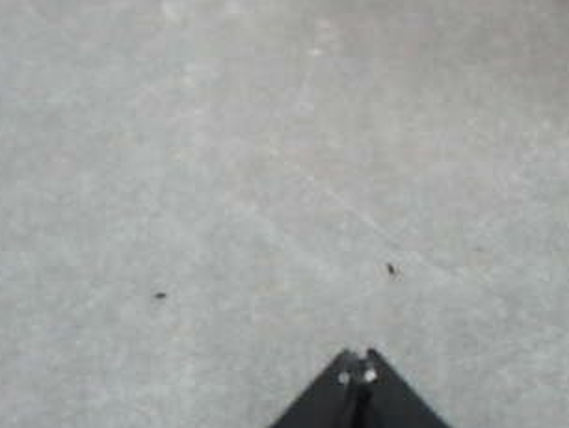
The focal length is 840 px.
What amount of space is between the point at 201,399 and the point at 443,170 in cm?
11.7

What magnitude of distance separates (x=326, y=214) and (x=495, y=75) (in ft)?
0.331

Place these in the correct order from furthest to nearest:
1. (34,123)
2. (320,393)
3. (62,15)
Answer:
(62,15)
(34,123)
(320,393)

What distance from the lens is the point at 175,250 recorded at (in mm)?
282

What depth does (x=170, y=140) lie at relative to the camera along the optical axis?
32.8 centimetres

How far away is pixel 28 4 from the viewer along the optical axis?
431 millimetres

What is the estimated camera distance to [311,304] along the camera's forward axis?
0.836 feet

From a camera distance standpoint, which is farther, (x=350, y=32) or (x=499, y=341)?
(x=350, y=32)

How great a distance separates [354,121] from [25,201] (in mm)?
123

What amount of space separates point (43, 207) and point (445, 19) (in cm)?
18.6

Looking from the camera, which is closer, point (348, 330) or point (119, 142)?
point (348, 330)

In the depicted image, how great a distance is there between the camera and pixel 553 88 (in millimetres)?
318

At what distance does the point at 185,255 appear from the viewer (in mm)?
279

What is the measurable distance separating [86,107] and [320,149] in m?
0.105

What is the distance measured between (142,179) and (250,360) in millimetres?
97

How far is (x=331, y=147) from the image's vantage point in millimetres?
310

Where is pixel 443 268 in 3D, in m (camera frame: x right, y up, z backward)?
(0.049, -0.017, -0.257)

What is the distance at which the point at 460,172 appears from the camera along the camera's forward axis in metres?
0.289

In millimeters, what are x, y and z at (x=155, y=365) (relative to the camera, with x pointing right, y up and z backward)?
(-37, -43, -246)

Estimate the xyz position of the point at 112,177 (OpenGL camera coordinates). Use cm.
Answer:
(-6.2, 1.3, -31.5)

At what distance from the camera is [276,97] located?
339 mm

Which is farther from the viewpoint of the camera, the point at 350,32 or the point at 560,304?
the point at 350,32

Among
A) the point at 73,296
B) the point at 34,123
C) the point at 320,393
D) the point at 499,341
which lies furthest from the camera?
the point at 34,123
